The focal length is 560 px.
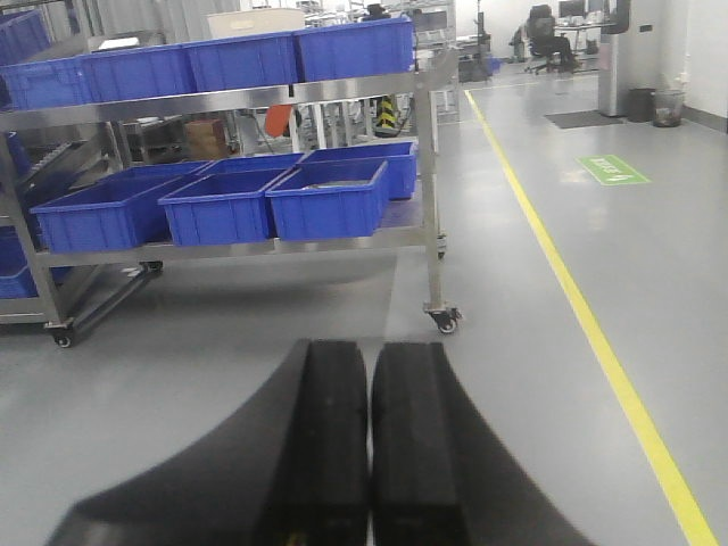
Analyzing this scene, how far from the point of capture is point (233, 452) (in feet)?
0.24

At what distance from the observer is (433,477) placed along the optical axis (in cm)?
7.3

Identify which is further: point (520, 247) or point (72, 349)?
point (520, 247)

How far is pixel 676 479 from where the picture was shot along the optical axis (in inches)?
48.79

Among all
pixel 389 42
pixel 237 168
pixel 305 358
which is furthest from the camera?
pixel 237 168

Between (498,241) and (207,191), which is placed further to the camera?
(498,241)

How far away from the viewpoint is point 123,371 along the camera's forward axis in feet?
6.31

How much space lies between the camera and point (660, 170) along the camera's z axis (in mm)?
3397

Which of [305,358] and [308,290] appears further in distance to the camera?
[308,290]

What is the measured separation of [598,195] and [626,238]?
0.66 meters

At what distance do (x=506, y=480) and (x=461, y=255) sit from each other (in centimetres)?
249.8

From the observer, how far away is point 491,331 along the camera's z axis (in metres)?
1.89

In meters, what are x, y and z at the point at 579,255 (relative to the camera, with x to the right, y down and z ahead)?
(0.961, 0.038, 2.394)

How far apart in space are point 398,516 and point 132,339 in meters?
2.25

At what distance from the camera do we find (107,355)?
204.1 centimetres

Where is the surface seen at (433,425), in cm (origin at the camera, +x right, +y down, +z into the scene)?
(1.2, 2.6, 8.3)

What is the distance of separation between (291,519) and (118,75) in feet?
6.43

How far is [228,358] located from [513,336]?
959mm

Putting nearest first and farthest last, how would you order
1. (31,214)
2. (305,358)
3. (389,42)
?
(305,358) < (389,42) < (31,214)

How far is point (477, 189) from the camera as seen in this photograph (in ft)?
11.31

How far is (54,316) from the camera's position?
6.874ft

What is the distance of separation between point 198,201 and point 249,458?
1.78m

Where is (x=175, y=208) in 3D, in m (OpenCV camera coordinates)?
(-0.566, -0.121, 1.807)
